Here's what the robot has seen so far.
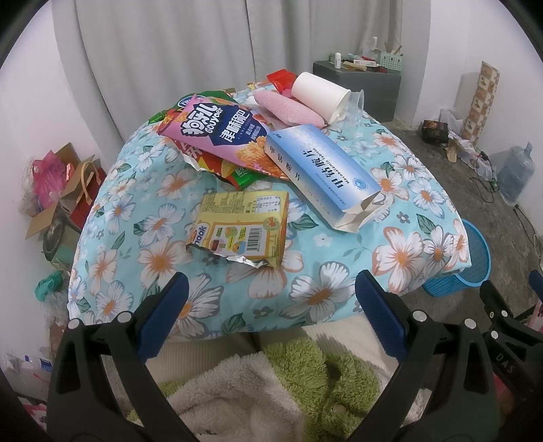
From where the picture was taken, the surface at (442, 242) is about 15.4 centimeters away.
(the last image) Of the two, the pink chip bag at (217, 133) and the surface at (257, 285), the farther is the pink chip bag at (217, 133).
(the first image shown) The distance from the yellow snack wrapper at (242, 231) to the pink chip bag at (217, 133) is 13.7 centimeters.
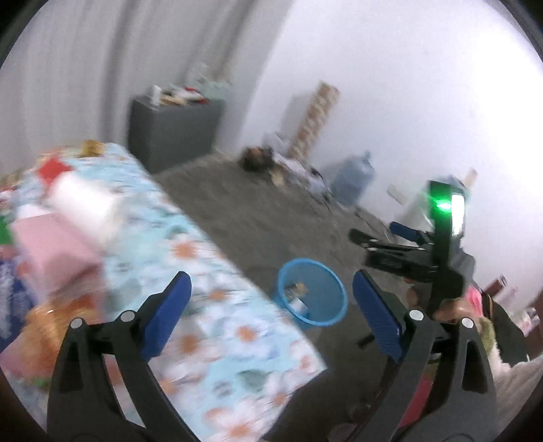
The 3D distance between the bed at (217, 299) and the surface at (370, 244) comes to 17.8 centimeters.
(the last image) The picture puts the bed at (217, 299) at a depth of 21.7 centimeters.
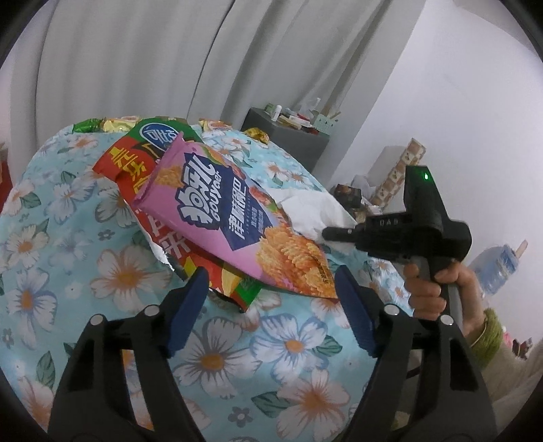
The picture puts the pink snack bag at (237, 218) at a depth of 17.7 centimeters.
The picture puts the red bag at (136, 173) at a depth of 12.7 centimeters.
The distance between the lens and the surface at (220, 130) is 42.2 centimeters.
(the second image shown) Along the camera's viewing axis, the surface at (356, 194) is 150.8 centimeters out.
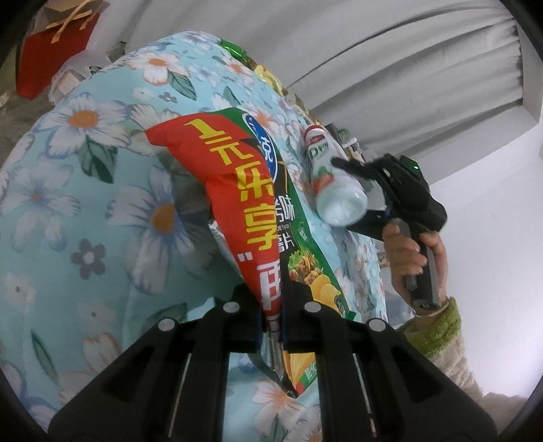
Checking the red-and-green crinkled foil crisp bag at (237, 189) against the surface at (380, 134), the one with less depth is the red-and-green crinkled foil crisp bag at (237, 189).
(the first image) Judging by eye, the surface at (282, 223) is 18.3 centimeters from the camera.
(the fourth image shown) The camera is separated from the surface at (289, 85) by 94.6 centimeters.
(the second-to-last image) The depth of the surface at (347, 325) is 19.0 centimeters.
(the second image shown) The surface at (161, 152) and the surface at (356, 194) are 136.9 centimeters apart.
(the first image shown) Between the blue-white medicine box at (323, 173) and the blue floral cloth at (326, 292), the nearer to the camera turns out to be the blue floral cloth.
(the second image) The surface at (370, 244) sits 20.1 centimeters from the camera.
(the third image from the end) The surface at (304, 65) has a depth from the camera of 136.0 centimeters.
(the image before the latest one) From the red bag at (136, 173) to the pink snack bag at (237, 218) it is 9.2 centimeters.
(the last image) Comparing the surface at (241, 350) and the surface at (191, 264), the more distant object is the surface at (191, 264).
